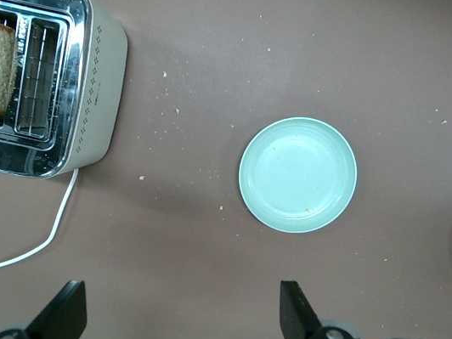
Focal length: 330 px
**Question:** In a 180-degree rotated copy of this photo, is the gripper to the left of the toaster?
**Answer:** yes

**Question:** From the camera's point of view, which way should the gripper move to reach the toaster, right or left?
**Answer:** left

